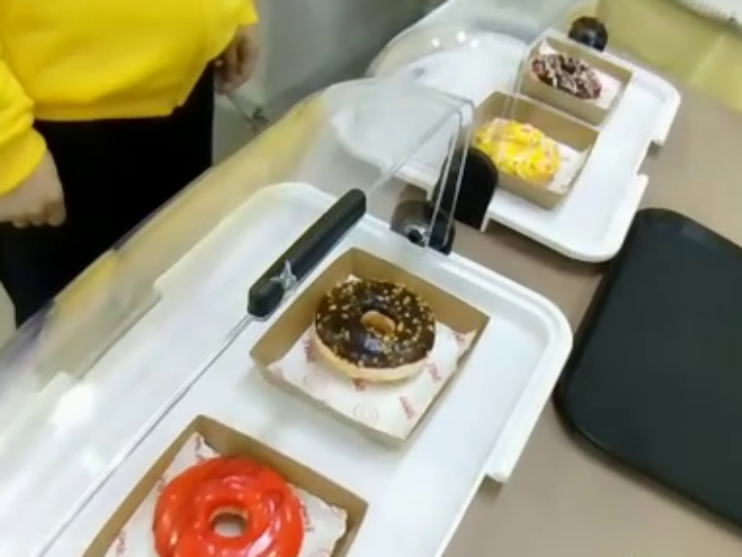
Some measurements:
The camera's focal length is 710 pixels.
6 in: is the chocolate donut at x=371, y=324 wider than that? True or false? false
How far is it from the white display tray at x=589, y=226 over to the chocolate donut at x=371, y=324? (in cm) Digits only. 28.5
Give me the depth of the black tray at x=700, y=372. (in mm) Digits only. 592
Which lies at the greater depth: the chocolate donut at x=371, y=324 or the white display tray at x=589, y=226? white display tray
